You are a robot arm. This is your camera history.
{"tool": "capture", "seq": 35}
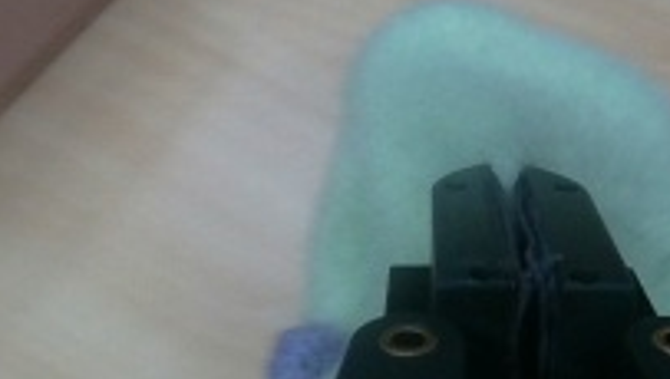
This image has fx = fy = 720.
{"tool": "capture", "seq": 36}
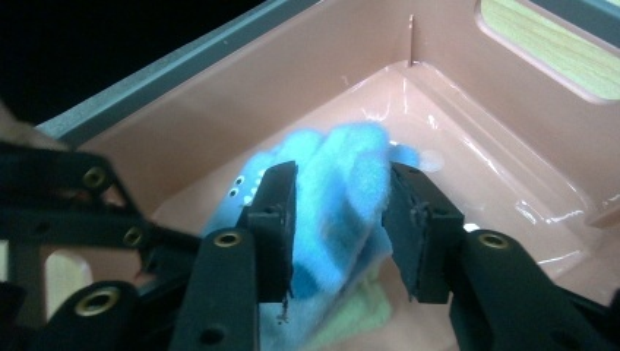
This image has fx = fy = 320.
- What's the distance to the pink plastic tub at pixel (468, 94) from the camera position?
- 21 centimetres
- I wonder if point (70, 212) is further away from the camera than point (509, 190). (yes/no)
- No
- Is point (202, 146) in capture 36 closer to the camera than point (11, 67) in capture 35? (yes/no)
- Yes
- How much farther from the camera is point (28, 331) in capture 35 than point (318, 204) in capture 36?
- 12 centimetres
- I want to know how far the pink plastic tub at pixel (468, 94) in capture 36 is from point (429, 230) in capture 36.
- 18 centimetres
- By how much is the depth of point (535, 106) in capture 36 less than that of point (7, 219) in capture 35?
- 9 centimetres
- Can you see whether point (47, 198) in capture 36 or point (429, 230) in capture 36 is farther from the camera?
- Point (47, 198) in capture 36
